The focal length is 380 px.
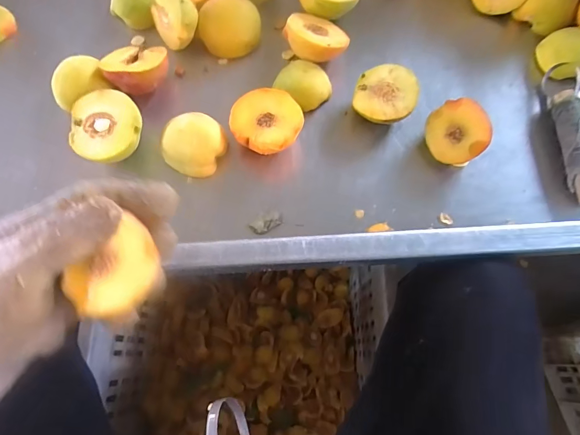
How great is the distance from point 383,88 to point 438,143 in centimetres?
7.5

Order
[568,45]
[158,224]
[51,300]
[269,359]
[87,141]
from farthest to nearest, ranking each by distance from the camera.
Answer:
[269,359] > [568,45] > [87,141] > [158,224] > [51,300]

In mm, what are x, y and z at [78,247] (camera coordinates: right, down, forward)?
(-104, 15, 188)

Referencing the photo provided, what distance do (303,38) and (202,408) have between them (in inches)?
19.75

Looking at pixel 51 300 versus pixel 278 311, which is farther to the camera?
pixel 278 311

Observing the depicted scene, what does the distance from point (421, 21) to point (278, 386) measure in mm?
533

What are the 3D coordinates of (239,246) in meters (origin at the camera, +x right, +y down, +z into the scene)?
(-0.038, 0.022, 0.290)

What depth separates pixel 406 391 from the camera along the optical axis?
275 millimetres

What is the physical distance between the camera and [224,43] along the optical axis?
40.4 centimetres

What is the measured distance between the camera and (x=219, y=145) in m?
0.354

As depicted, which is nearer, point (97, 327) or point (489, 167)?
point (489, 167)

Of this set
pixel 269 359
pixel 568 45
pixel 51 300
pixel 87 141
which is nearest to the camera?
pixel 51 300

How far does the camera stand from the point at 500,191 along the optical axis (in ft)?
1.179

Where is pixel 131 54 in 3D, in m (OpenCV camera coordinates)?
(-0.157, -0.162, 0.379)

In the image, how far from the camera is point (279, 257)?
286mm

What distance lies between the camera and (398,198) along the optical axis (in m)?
0.361

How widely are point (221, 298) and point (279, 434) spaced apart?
0.222 meters

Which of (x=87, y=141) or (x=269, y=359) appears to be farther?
(x=269, y=359)

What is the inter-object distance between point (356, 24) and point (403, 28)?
5.4cm

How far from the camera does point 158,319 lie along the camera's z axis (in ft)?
2.014

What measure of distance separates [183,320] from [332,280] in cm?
26.2

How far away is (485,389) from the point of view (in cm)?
26.9

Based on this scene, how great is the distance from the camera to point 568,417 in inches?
25.12
